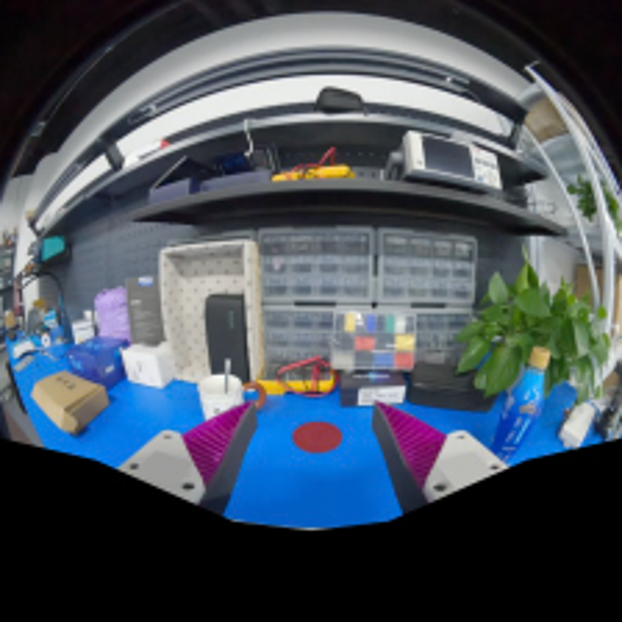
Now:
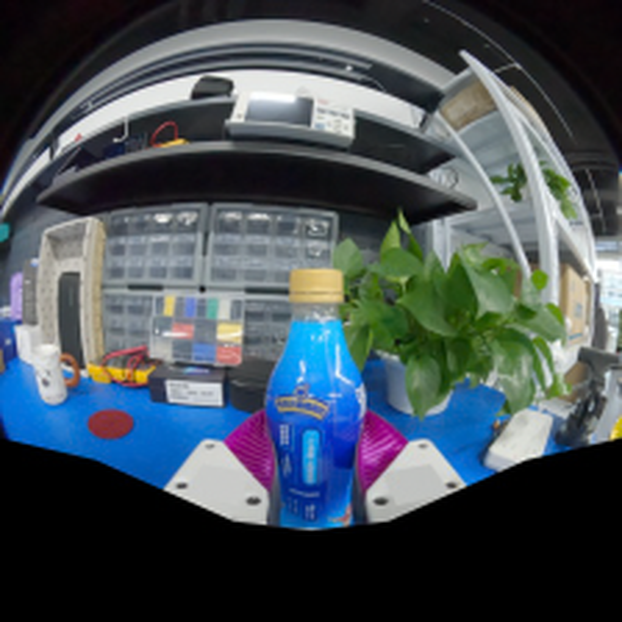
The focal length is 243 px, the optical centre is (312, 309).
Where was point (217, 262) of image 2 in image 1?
[389, 282]
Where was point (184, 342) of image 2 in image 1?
[365, 353]
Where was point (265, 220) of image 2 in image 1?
[425, 245]
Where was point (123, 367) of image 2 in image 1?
[303, 380]
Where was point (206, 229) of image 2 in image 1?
[376, 252]
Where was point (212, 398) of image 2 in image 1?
[396, 398]
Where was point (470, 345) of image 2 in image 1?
[564, 361]
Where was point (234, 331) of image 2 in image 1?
[408, 341]
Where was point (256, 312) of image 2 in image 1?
[418, 322]
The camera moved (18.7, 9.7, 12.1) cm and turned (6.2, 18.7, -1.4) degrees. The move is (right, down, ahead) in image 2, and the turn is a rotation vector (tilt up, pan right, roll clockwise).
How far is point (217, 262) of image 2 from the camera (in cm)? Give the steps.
Same point in image 1: (389, 282)
Lens distortion: too large to triangulate
Estimated depth ≈ 46.8 cm
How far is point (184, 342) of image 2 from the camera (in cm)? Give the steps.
Same point in image 1: (365, 353)
Lens distortion: too large to triangulate
Estimated depth ≈ 41.5 cm
